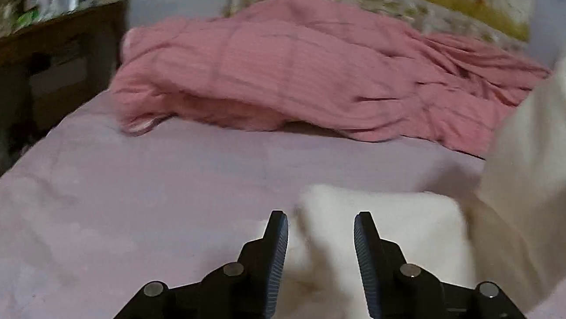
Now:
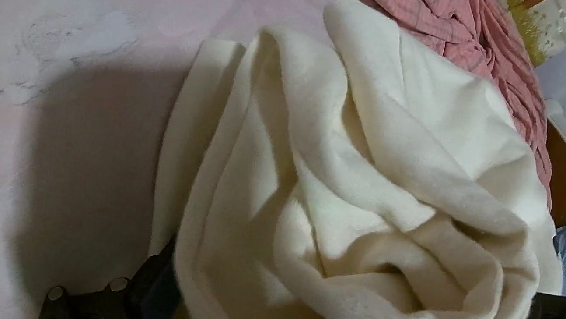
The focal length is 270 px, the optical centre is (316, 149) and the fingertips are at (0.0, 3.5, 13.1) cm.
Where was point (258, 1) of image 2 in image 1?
[272, 189]
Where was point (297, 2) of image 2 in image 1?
[297, 171]
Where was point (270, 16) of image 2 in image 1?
[283, 193]
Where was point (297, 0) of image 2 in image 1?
[296, 169]
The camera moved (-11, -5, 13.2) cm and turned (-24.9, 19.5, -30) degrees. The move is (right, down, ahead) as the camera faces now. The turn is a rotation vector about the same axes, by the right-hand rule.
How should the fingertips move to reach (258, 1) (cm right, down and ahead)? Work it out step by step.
In image 1: (272, 189)
Lens distortion: too large to triangulate
Depth ≈ 16.6 cm
Right of the camera ≈ -4.1 cm
Down from the camera ≈ -10.4 cm
Offset = (right, down, depth) − fingertips = (-4.1, -10.4, 16.6) − (0.0, 3.5, 13.1) = (-4.1, -13.9, 3.5) cm
Is that point where the fingertips would close? no
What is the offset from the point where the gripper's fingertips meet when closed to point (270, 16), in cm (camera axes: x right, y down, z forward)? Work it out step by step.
In image 1: (283, 193)
Lens distortion: large, but it mostly cancels out here
Without the rotation = (283, 193) rotated by (24.9, -19.5, 30) degrees = (193, 22)
Disparity in x = 193 − 270 = -77 px
Pixels from centre = 193 − 316 = -123 px
Depth = (focal length × move right − pixels from centre × move ahead) / disparity = (270 × (-11) − (-123) × 13.2) / (-77) = (-2970 − (-1623.6)) / (-77) = -1346.4 / (-77) = 17.5 cm
Right of the camera ≈ -3.3 cm
Down from the camera ≈ -9.5 cm
Offset = (right, down, depth) − fingertips = (-3.3, -9.5, 17.5) − (0.0, 3.5, 13.1) = (-3.3, -13.0, 4.4) cm
Is that point where the fingertips would close? no
